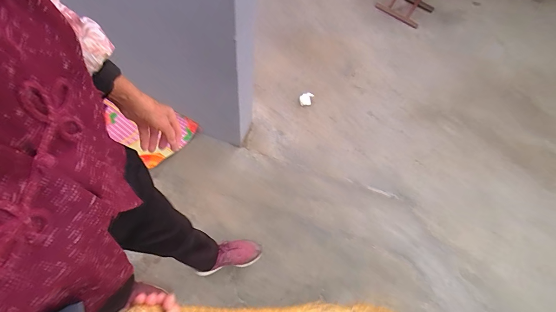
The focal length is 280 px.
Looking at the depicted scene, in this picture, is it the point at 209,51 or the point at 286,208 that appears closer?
the point at 209,51

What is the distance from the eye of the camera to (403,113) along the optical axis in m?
1.507

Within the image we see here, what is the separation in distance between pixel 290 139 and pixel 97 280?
1.088 meters

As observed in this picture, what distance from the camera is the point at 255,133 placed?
1364 mm

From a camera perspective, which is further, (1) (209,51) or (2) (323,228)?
(2) (323,228)

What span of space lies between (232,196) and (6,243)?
1054mm

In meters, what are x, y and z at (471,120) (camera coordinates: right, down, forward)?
(0.982, -0.180, 1.438)

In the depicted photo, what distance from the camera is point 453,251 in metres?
1.143

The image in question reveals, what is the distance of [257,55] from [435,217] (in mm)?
1217

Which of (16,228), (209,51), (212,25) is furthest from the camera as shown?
(209,51)

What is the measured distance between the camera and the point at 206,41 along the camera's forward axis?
917 millimetres

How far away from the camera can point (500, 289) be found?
109.0cm

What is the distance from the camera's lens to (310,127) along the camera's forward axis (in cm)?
141.8

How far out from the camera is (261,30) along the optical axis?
163.3 cm

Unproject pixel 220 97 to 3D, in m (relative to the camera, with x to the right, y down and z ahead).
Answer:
(-0.220, -0.223, 1.076)

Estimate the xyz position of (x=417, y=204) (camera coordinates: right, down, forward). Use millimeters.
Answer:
(603, 211, 1229)

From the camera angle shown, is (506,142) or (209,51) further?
(506,142)

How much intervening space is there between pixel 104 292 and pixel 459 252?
1246 millimetres

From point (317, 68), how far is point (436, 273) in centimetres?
119.6

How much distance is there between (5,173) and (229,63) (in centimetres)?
83.1

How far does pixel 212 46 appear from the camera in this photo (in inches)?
36.03

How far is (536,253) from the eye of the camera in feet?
3.803

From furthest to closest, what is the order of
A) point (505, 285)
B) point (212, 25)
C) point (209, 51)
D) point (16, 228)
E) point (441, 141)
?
point (441, 141), point (505, 285), point (209, 51), point (212, 25), point (16, 228)
